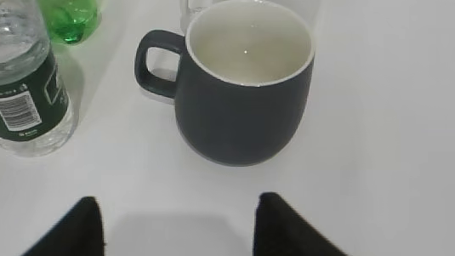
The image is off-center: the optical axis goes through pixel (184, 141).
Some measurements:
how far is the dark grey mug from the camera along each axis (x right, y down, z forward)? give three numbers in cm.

(2.9, -2.8, 22.1)

